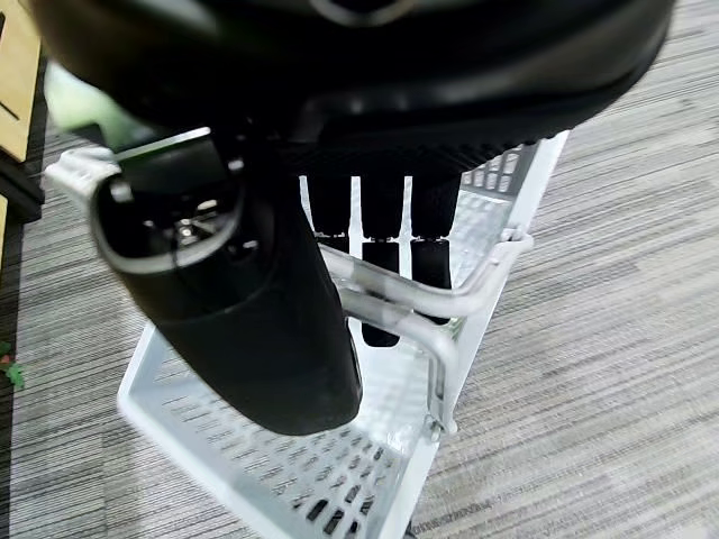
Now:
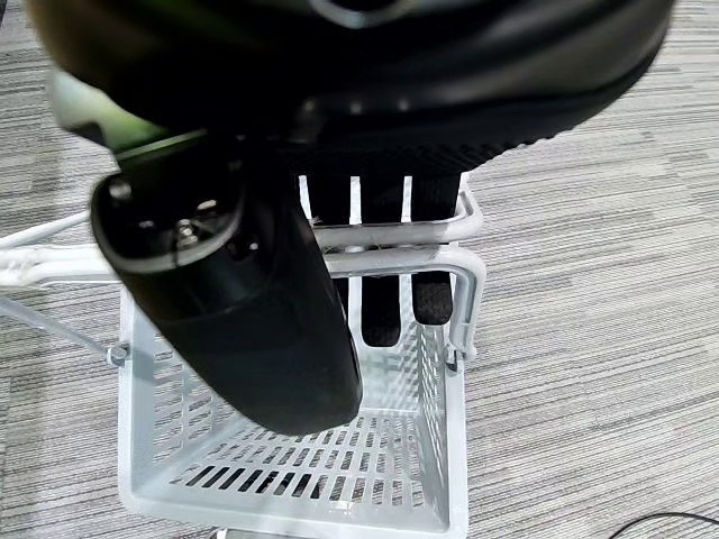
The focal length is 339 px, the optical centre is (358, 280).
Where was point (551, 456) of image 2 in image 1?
[652, 456]
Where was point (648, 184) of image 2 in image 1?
[698, 152]
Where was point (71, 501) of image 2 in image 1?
out of view
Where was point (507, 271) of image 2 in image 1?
[566, 264]
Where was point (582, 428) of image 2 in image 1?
[681, 421]
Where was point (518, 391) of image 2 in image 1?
[603, 390]
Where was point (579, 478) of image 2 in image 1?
[686, 476]
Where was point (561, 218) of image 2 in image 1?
[612, 202]
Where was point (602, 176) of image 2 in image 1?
[648, 152]
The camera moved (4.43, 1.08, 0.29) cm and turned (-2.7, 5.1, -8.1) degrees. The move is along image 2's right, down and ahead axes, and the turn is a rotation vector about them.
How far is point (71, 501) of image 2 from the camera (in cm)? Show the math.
Match in image 1: out of view, so can't triangulate
Estimated depth ≈ 52.5 cm
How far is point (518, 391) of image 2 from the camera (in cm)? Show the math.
Match in image 1: (603, 390)
Lens distortion: small
Corrected for the turn = (603, 390) rotated by (2.7, -5.1, 8.1) degrees = (541, 396)
Shift in x = 541 − 518 = 23 px
Pixels from centre = 541 − 358 = 183 px
Depth = (focal length × move right − pixels from centre × move ahead) ÷ shift = (339 × 4.43 − 183 × 0.29) ÷ 23 = (1501.77 − 53.07) ÷ 23 = 1448.7 ÷ 23 = 63.0 cm
